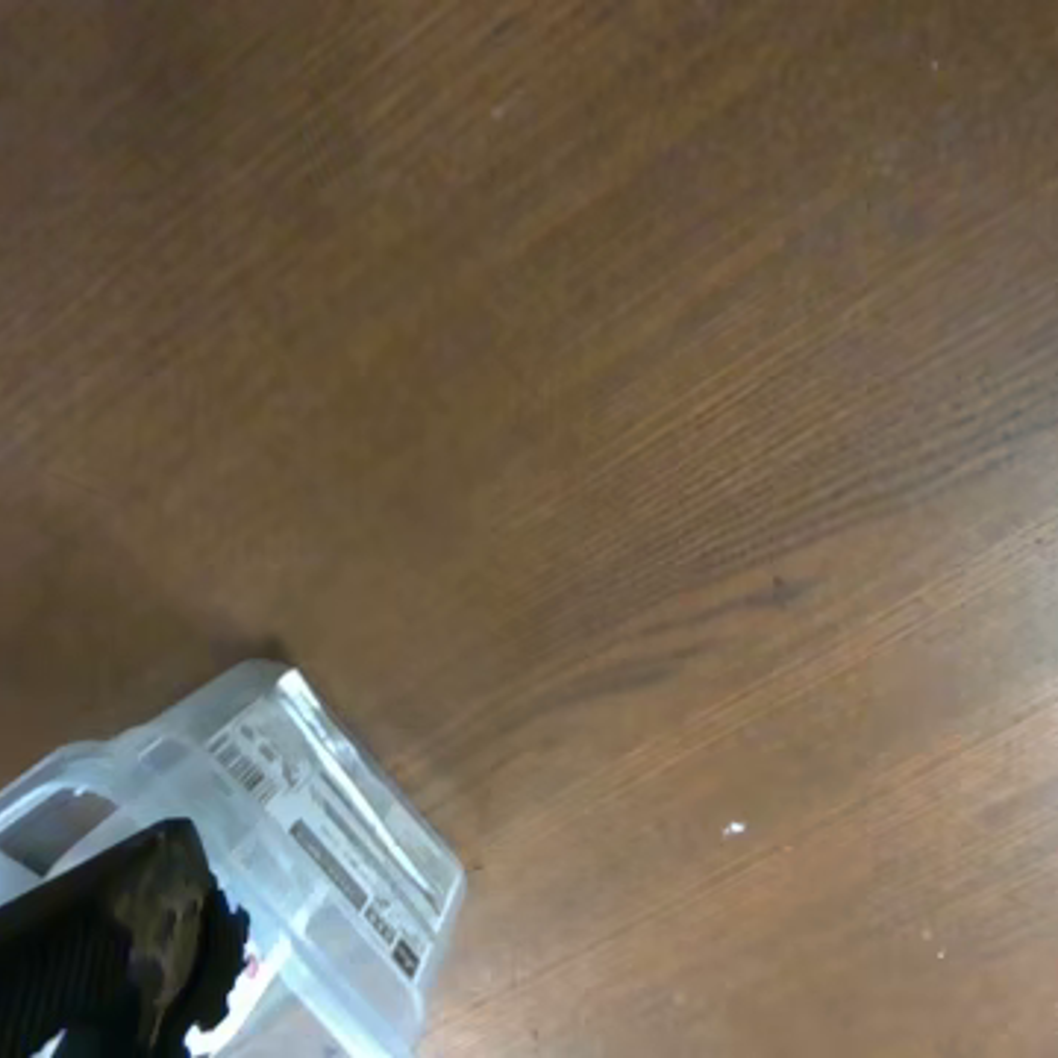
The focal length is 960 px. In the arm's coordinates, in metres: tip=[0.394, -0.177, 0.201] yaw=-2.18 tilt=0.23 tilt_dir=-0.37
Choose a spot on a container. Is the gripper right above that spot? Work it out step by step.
Container: pixel (336, 868)
Going straight down, the gripper lands at: (711, 499)
Offset right in the picture ~ -0.104 m
Offset up in the picture ~ -0.098 m
Picture right, in the arm's axes = (cos(yaw), sin(yaw)) = (cos(-2.18), sin(-2.18)) = (-0.572, -0.820)
Picture up, in the arm's axes = (-sin(yaw), cos(yaw)) = (0.820, -0.572)
Move = offset right * picture right + offset up * picture up = -0.104 * (-0.572, -0.820) + (-0.098) * (0.820, -0.572) = (-0.021, 0.141) m
Goal = tip + move = (0.394, -0.177) + (-0.021, 0.141) = (0.373, -0.036) m
Distance to move = sqrt((-0.021)**2 + 0.141**2) = 0.143 m
Lined up (within 0.02 m)? 0.143 >= 0.02, so no
